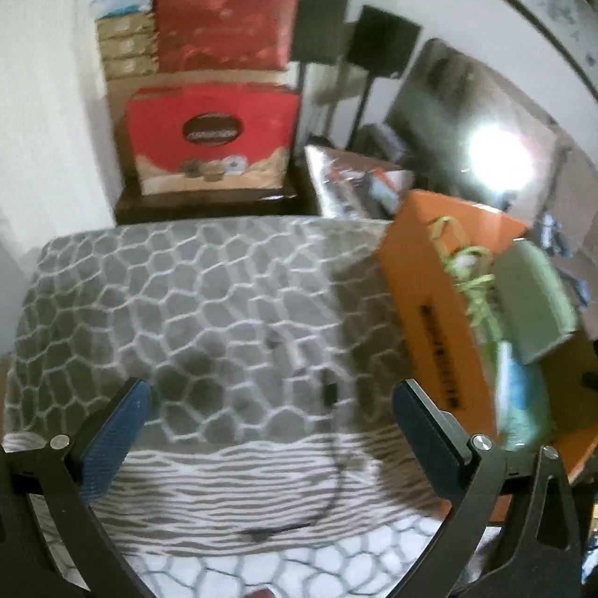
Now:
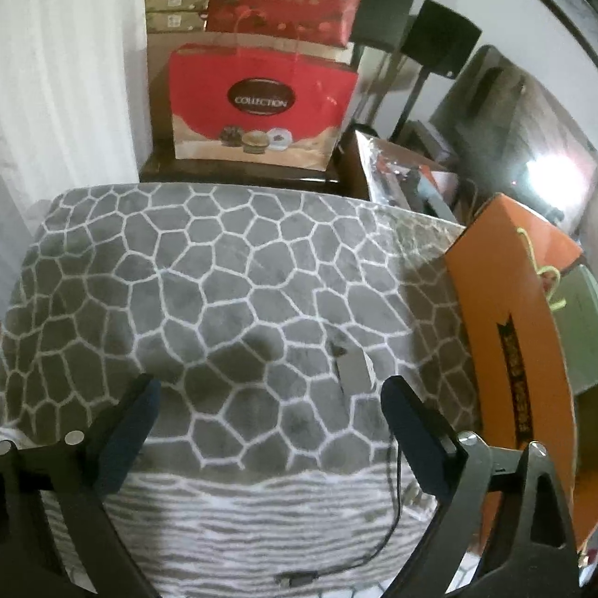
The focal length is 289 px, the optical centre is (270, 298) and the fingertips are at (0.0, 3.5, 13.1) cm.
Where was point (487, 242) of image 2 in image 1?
[406, 236]
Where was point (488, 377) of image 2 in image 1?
[421, 355]
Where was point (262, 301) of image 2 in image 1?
[212, 311]
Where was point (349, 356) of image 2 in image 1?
[281, 348]
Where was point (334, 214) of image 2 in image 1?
[269, 233]
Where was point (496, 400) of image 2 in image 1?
[429, 374]
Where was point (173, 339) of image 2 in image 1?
[144, 348]
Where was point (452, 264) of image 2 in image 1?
[382, 260]
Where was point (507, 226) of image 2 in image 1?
[422, 219]
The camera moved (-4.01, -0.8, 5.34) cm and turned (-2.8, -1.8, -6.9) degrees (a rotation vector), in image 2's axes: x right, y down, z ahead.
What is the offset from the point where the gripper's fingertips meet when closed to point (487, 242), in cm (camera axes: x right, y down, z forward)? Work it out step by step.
Match in image 1: (406, 236)
Lens distortion: too large to triangulate
Depth by eye ≈ 19.1 cm
Right of the camera ≈ 18.4 cm
Down from the camera ≈ -4.8 cm
From the fingertips = (right, down, depth) - fingertips = (18.4, -4.8, 19.1) - (0.0, 3.5, 13.1) = (18.4, -8.3, 6.0) cm
Between the fingers? no
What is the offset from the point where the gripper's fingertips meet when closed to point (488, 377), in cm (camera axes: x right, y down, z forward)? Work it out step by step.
Match in image 1: (421, 355)
Lens distortion: too large to triangulate
Depth by eye ≈ 17.6 cm
Right of the camera ≈ 17.5 cm
Down from the camera ≈ 6.3 cm
From the fingertips = (right, down, depth) - fingertips = (17.5, 6.3, 17.6) - (0.0, 3.5, 13.1) = (17.5, 2.8, 4.5) cm
Between the fingers? no
